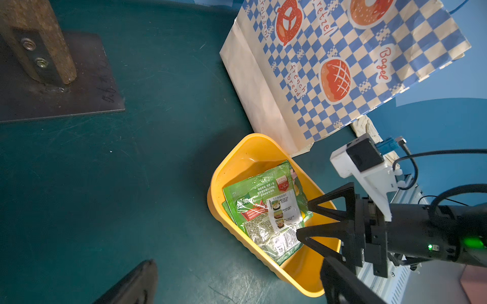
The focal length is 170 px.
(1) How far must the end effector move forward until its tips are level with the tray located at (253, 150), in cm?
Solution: 23.7cm
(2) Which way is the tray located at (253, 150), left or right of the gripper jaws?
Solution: right
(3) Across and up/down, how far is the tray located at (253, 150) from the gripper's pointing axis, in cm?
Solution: 2.3cm to the right and 4.4cm down
